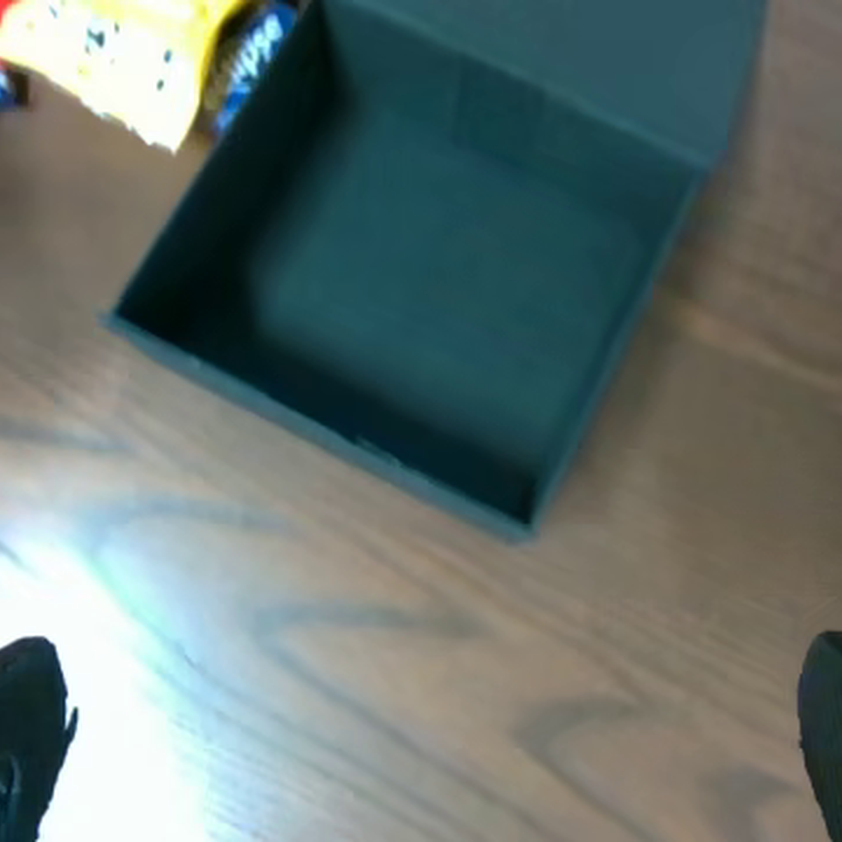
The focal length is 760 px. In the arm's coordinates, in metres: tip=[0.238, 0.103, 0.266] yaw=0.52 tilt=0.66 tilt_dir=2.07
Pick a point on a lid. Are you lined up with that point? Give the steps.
Lid: at (644, 59)
Where the gripper would land if lowered straight down: (413, 621)
Error right in the picture ~ 0.108 m
Error up in the picture ~ 0.262 m
Picture right, in the arm's axes = (cos(yaw), sin(yaw)) = (cos(0.52), sin(0.52)) = (0.868, 0.497)
Picture up, in the arm's axes = (-sin(yaw), cos(yaw)) = (-0.497, 0.868)
Move = error right * picture right + error up * picture up = 0.108 * (0.868, 0.497) + 0.262 * (-0.497, 0.868) = (-0.036, 0.281) m
Goal = tip + move = (0.238, 0.103) + (-0.036, 0.281) = (0.202, 0.384) m
Distance to move = sqrt((-0.036)**2 + 0.281**2) = 0.283 m
Lined up (within 0.02 m)? 0.283 >= 0.02, so no
